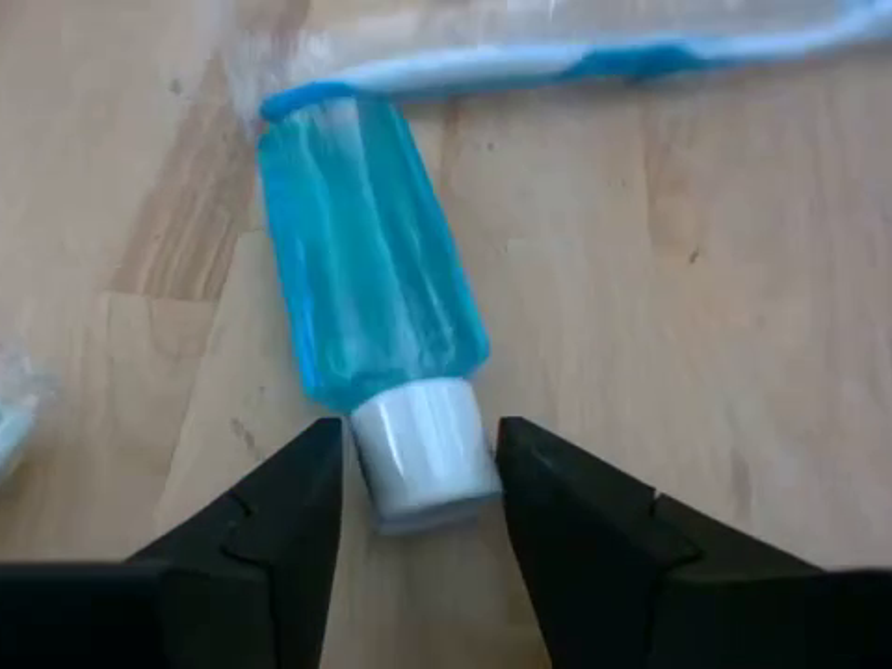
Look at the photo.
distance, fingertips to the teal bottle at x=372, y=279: 3 cm
